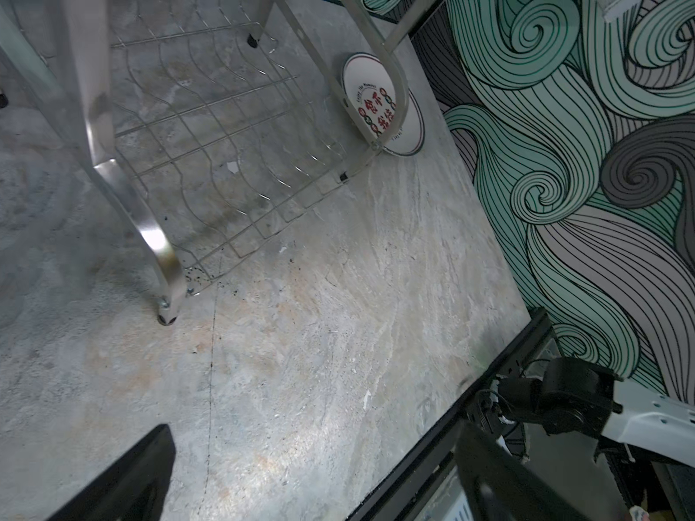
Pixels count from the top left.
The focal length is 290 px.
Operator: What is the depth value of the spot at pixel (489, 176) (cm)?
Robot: 75.6 cm.
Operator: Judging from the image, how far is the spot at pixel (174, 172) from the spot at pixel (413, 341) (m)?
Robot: 0.379 m.
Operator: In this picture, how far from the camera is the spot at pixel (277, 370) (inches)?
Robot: 12.2 in.
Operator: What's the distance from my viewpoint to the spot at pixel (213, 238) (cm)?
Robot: 30.6 cm.
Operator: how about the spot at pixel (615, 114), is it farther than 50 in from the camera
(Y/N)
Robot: N.
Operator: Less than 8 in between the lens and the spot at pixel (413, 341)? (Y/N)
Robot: N.
